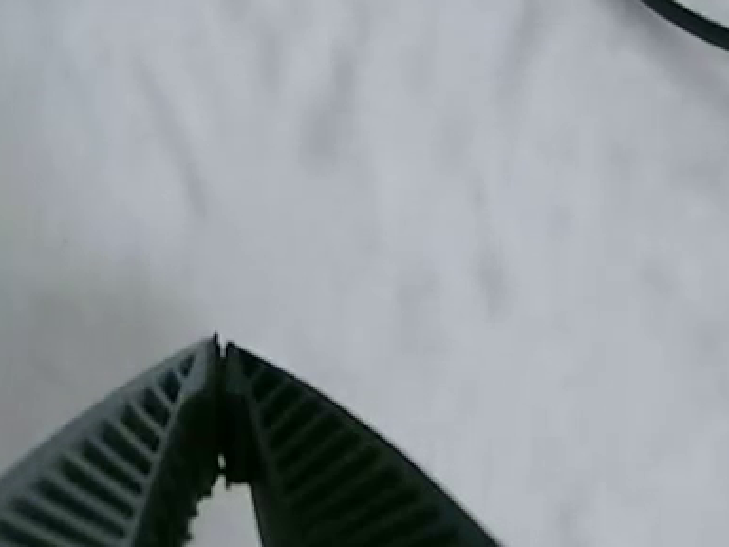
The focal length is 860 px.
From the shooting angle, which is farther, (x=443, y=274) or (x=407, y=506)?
(x=443, y=274)

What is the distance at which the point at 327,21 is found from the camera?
15.2 centimetres

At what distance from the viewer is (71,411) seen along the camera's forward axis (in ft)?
0.47

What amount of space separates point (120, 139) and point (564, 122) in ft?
0.25

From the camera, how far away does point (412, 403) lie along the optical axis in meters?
0.14

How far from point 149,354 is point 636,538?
8.2 cm

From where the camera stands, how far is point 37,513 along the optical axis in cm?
8.9

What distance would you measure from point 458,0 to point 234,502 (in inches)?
3.69

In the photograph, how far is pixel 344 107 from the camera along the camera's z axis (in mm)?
150

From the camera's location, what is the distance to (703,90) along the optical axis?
0.498ft

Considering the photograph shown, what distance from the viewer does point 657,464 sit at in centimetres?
14.5

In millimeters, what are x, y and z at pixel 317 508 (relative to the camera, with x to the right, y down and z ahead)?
(-5, 25, 95)

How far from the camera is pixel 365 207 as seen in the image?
148 mm

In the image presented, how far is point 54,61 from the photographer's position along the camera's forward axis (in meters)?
0.15

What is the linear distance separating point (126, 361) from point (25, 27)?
65mm

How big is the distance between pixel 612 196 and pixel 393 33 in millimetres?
46

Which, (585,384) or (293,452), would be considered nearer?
(293,452)

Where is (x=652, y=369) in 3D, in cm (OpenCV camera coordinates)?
(4.5, 1.5, 14.6)

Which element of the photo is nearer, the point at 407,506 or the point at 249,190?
the point at 407,506

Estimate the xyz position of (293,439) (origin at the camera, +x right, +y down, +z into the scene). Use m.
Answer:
(-0.008, 0.020, 0.104)

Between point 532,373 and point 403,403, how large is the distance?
2.1cm
